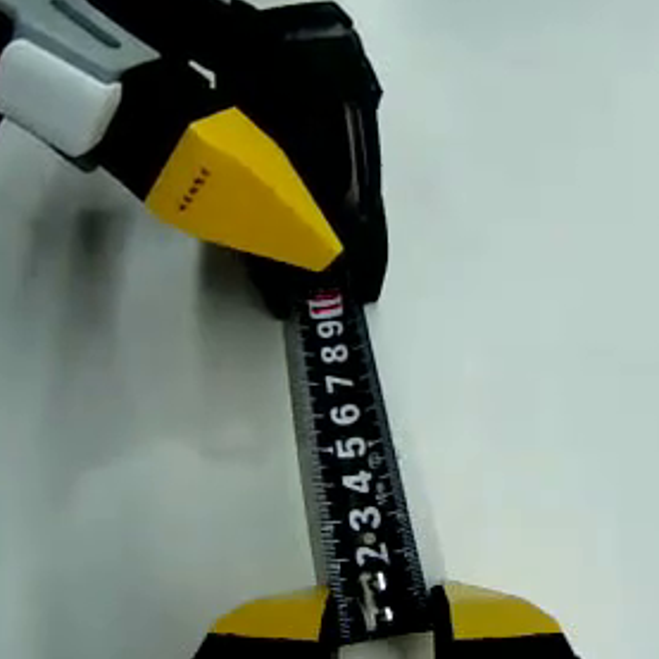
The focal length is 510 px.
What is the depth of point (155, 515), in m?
0.136
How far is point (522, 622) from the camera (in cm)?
8.6
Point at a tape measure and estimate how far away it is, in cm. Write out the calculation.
Pixel: (353, 486)
Edge pixels: (302, 476), (395, 454)
Apparent span = sqrt((395 - 302)^2 + (476 - 454)^2) = 96 px
Physical span: about 2.4 cm
Depth = focal length * physical span / apparent span = 510 * 2.4 / 96 = 12.8 cm
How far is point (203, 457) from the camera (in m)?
0.146
